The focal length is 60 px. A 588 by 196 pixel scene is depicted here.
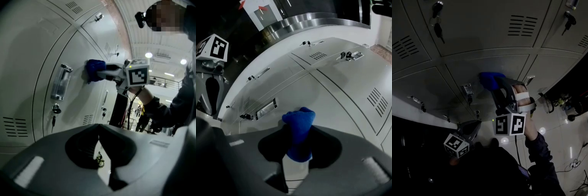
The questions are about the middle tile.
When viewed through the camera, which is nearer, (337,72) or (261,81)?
(337,72)

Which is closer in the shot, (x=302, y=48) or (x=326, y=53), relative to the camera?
(x=326, y=53)

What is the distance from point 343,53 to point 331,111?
0.657ft

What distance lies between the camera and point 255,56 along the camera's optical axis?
0.33 metres

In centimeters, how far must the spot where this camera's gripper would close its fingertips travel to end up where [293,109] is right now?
4.8

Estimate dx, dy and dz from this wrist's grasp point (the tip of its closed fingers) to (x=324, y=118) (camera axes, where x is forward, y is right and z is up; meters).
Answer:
(0.003, 0.061, 0.005)

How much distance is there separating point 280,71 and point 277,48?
0.819ft

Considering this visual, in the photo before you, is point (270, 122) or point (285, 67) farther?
point (285, 67)

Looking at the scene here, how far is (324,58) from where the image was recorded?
0.646 ft

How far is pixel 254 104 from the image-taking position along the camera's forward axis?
0.24 m

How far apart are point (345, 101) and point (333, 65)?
147 mm

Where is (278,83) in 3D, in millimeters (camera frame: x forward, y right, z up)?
(232, -64, 59)

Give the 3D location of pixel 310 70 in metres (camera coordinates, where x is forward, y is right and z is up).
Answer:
(0.196, 0.058, 0.102)

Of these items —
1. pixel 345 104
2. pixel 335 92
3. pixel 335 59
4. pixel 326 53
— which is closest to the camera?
pixel 345 104

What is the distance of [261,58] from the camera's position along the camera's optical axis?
1.164 feet

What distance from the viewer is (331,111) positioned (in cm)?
11.1

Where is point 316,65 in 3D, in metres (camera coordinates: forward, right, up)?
(0.195, 0.085, 0.126)

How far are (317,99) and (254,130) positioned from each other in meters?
0.23

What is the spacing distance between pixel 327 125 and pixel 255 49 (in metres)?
0.56

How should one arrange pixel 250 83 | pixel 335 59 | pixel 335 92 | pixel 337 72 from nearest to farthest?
pixel 335 92 → pixel 337 72 → pixel 335 59 → pixel 250 83

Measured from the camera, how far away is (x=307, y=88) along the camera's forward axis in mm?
164

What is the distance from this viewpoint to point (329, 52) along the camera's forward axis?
0.20 m

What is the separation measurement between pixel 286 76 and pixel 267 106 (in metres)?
0.14

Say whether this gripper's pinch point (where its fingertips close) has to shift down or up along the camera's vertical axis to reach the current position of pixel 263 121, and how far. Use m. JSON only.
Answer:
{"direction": "down", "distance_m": 0.027}

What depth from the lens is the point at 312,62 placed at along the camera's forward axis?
212 mm

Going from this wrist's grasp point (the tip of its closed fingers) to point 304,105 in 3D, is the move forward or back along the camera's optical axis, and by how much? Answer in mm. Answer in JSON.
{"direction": "forward", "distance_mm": 37}

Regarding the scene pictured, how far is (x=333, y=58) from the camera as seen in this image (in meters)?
0.18
